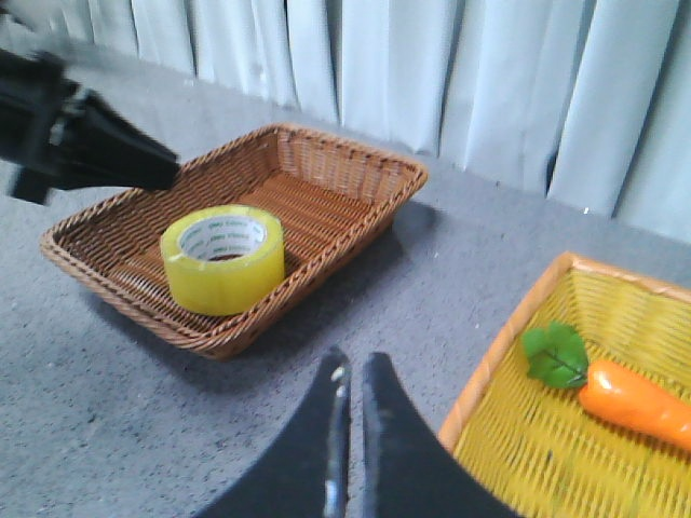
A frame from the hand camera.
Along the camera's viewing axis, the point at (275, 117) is 870 millimetres out.
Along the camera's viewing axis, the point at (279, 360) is 450 millimetres out.
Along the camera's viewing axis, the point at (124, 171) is 340 millimetres out.
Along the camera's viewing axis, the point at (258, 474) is 71 millimetres out.
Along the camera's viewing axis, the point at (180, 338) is 382 millimetres out.
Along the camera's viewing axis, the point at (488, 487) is 333 millimetres out.
